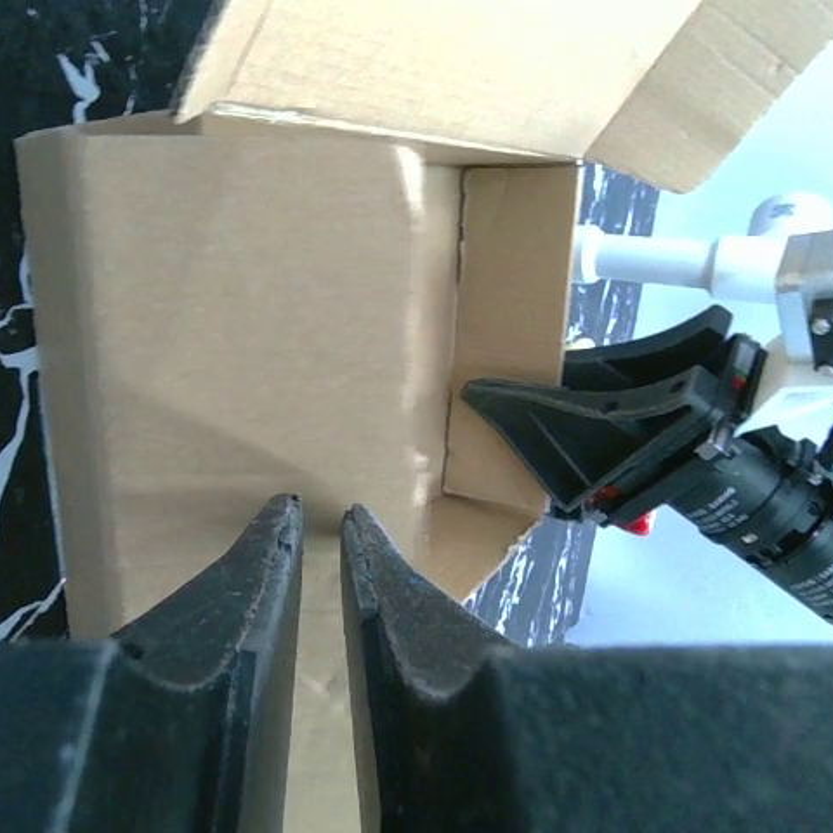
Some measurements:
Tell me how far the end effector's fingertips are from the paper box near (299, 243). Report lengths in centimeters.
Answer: 5 centimeters
